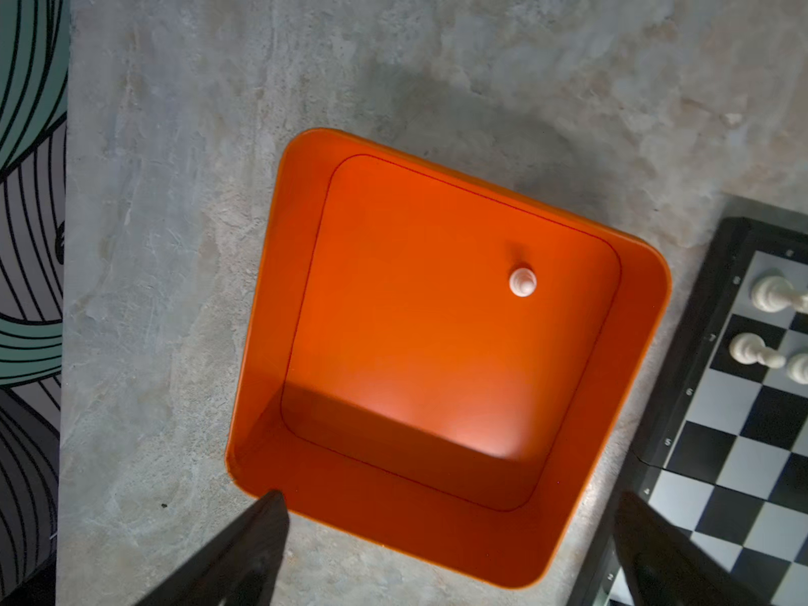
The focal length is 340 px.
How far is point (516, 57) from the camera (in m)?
0.189
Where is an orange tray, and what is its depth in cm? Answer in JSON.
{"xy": [431, 394], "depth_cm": 22.6}
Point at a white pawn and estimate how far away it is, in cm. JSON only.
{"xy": [747, 348], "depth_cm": 18.4}
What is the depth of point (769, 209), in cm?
19.3
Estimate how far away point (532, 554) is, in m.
0.195
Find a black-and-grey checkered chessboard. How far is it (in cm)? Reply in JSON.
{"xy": [798, 474], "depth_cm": 20.3}
